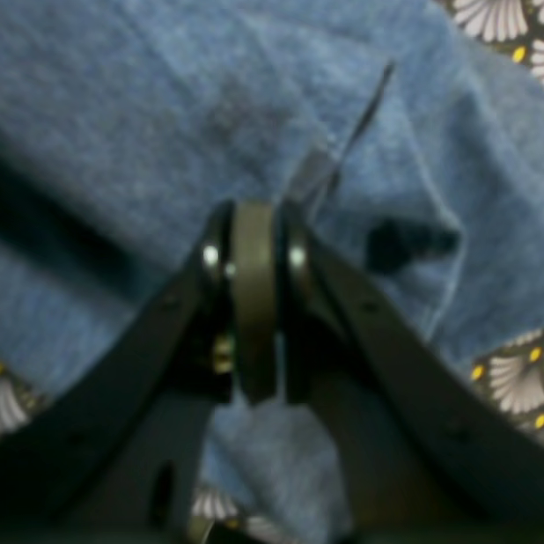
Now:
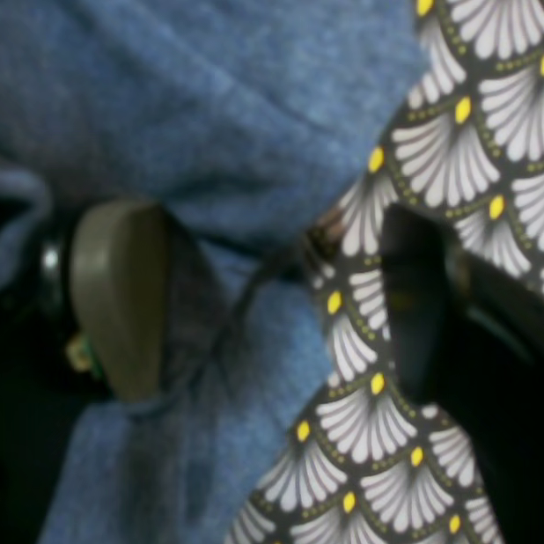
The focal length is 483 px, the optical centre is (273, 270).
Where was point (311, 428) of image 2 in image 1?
hidden
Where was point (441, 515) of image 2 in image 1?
hidden
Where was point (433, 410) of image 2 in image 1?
hidden
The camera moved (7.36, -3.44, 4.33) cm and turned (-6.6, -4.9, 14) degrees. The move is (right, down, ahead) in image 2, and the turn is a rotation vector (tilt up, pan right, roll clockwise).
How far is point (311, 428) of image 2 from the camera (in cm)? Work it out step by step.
Same point in image 1: hidden, so can't triangulate
Estimated depth ≈ 14.1 cm
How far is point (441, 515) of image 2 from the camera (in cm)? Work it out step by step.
Same point in image 1: hidden, so can't triangulate
Estimated depth ≈ 15.6 cm
